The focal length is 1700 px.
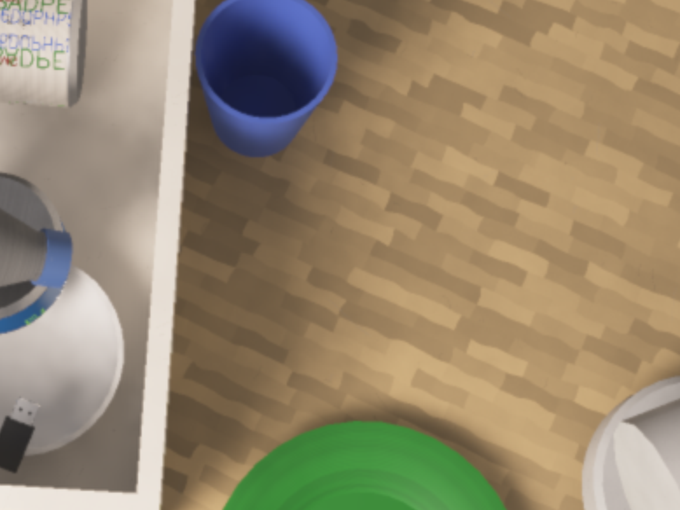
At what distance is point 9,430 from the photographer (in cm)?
90.8

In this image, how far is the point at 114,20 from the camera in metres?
1.006

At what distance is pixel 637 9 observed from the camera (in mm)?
1043

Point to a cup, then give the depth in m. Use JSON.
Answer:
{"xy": [264, 68], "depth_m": 0.998}

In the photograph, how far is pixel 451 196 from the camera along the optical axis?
100.6cm

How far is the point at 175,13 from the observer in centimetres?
88.8

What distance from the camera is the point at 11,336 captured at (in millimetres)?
955

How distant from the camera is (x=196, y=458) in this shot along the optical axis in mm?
958
